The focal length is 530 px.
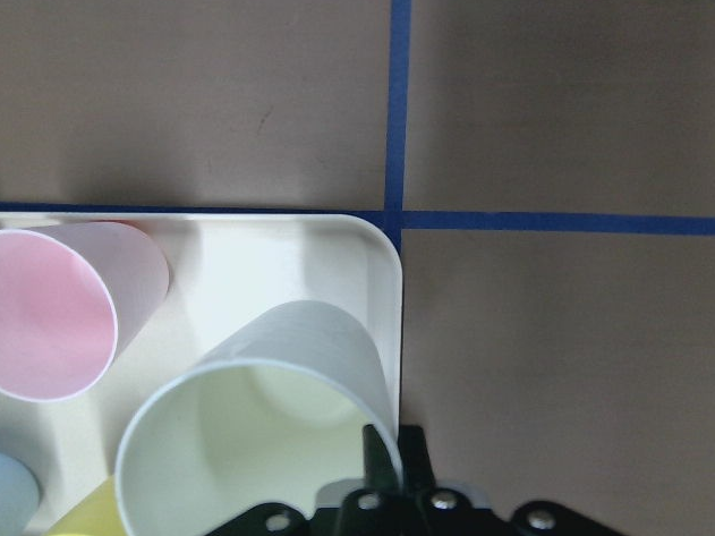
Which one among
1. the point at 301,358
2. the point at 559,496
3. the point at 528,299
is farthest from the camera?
the point at 559,496

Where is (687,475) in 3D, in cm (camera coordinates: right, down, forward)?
(21.9, 13.8, 34.6)

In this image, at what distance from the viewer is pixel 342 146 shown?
0.311 meters

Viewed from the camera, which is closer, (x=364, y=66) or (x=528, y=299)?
(x=364, y=66)

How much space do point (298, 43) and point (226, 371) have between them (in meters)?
0.194

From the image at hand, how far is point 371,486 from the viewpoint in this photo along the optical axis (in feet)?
0.397

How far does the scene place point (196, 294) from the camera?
331mm

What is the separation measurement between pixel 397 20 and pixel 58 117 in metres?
0.208

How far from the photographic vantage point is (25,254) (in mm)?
269

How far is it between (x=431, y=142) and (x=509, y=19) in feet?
0.257

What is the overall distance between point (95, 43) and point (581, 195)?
0.298 metres

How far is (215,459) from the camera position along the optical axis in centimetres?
18.8

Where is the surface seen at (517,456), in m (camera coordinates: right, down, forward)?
(0.105, 0.124, 0.346)

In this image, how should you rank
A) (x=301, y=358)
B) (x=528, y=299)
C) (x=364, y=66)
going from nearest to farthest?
(x=301, y=358), (x=364, y=66), (x=528, y=299)

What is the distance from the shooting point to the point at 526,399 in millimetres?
337

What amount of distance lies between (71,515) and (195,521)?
0.578 feet

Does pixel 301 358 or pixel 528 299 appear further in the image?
pixel 528 299

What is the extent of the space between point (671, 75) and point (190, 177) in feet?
0.931

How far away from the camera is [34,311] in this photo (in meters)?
0.291

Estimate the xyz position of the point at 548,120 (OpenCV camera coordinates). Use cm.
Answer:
(11.0, -8.5, 30.2)

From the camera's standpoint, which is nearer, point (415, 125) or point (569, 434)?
point (415, 125)

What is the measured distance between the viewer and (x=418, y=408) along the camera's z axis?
0.342 m

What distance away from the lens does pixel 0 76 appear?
0.311m
